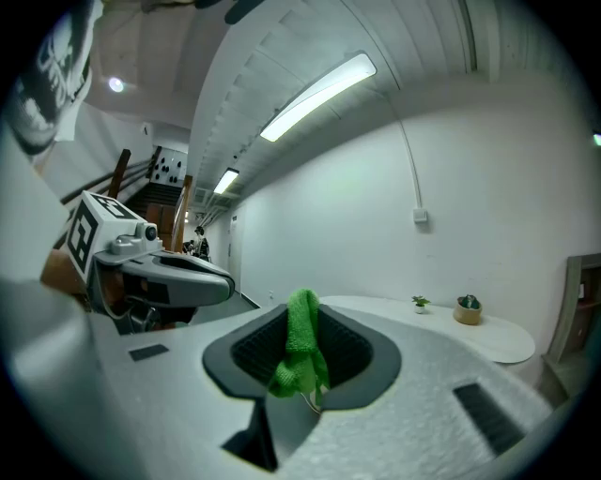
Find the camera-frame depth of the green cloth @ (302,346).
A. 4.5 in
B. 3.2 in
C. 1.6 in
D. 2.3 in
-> B
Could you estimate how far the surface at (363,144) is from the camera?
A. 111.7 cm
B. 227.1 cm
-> A
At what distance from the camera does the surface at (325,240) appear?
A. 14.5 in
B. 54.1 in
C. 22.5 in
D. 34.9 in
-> B
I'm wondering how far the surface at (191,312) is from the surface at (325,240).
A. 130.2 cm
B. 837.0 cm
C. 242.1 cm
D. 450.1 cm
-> A
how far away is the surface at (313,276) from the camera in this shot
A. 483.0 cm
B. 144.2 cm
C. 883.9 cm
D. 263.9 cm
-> B
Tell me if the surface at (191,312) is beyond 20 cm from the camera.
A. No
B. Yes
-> A
